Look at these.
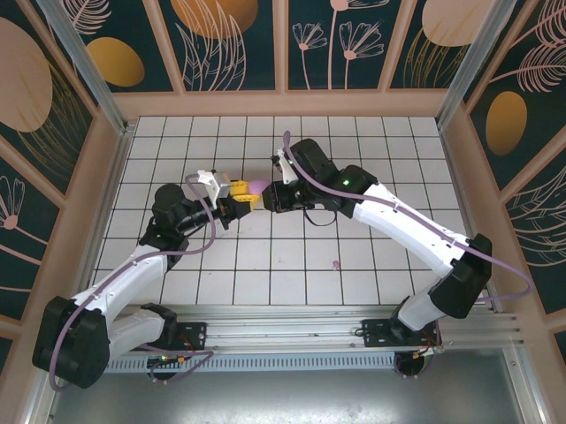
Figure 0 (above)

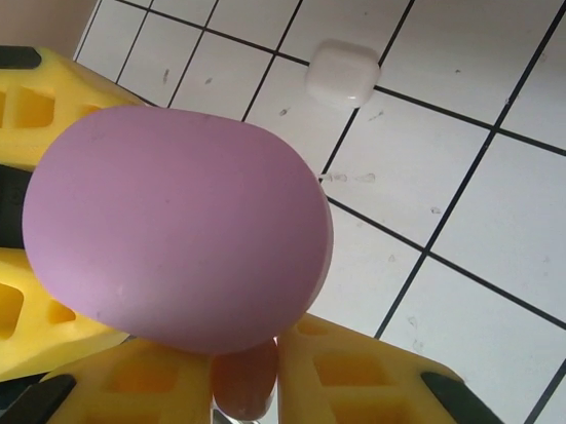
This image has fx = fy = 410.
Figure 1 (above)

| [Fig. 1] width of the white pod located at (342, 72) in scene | 5.8 centimetres. |
